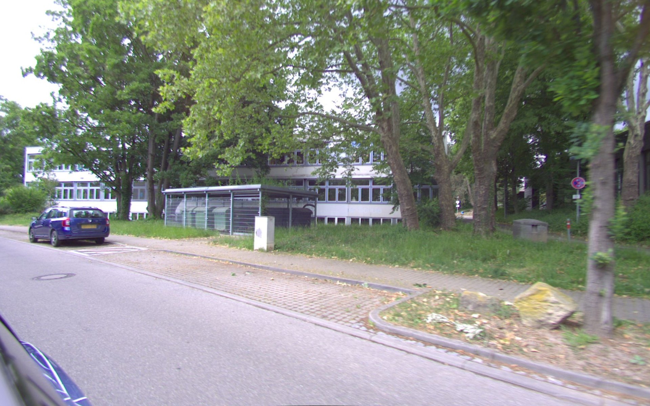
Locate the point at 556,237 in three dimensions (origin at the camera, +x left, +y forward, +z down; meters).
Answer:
(-7.94, 11.33, 1.14)

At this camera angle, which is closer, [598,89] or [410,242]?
[598,89]

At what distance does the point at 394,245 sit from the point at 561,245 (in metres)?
5.00

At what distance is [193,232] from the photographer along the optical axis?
1628cm

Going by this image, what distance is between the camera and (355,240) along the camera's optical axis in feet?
43.5

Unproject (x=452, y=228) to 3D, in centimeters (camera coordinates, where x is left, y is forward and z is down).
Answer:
(-646, 1651, 127)

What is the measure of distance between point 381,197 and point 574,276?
89.3 feet

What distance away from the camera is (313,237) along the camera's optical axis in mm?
13466

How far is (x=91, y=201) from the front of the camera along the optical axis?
44581mm

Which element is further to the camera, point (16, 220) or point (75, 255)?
point (16, 220)

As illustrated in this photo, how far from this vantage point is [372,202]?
34.1 m

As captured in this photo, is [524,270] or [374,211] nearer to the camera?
[524,270]

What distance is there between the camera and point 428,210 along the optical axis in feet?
55.5

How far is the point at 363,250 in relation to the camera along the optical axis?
1023 cm

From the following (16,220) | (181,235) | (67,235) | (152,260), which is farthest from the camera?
(16,220)

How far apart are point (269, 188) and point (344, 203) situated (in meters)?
26.7

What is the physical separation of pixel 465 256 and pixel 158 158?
28.4 m

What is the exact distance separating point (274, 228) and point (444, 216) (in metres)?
9.59

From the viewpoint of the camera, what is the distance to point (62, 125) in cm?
2625

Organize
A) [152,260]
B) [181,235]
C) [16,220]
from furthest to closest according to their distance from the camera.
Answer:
[16,220] > [181,235] > [152,260]

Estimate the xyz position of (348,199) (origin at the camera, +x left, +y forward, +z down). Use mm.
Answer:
(-2881, 34645, -210)

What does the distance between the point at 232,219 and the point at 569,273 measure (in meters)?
13.9

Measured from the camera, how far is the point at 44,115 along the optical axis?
2196 centimetres
